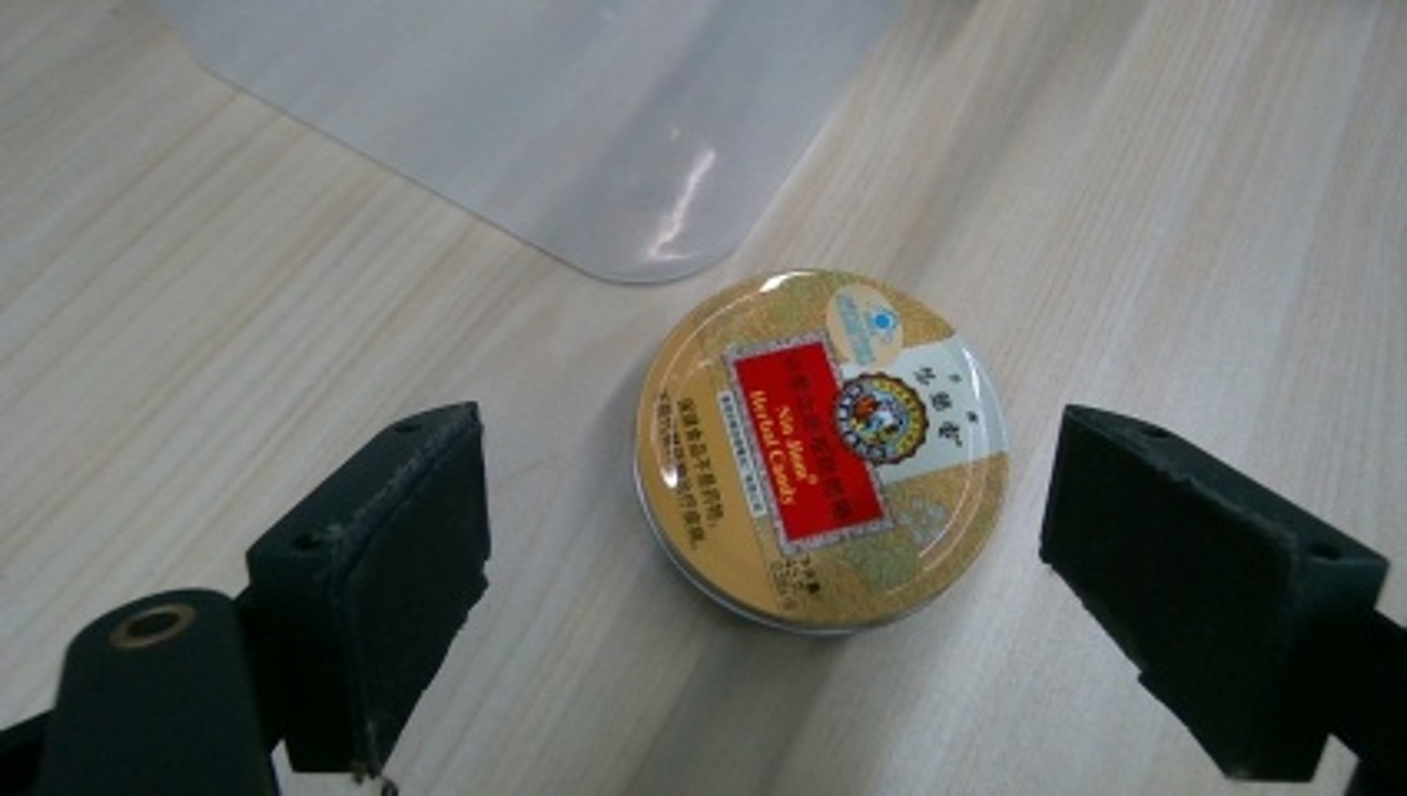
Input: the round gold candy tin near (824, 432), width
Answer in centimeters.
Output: 6.8 centimeters
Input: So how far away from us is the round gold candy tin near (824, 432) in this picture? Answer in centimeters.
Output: 13.5 centimeters
